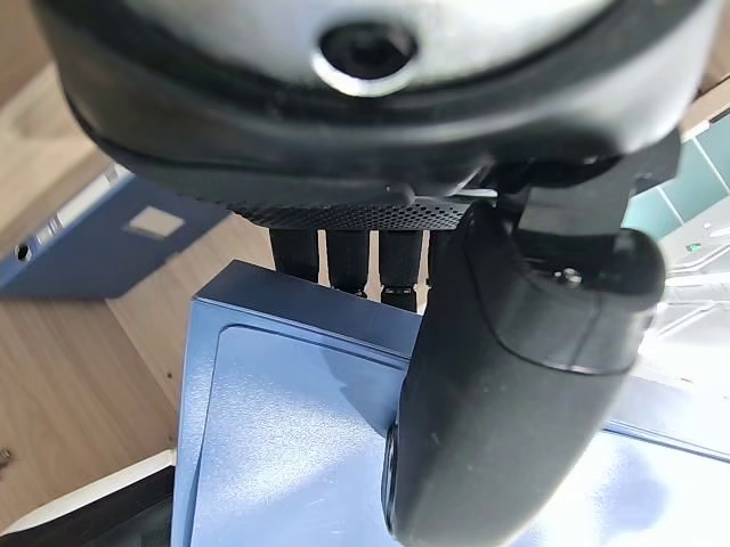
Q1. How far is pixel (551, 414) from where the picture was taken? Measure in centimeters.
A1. 6.1 cm.

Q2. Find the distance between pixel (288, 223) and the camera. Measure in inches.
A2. 3.6 in.

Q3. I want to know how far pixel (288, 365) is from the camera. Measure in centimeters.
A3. 10.2 cm.

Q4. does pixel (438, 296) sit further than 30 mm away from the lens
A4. Yes.

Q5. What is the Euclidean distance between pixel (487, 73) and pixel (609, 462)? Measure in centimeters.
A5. 13.8 cm.

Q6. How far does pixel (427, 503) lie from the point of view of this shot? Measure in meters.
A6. 0.079 m.

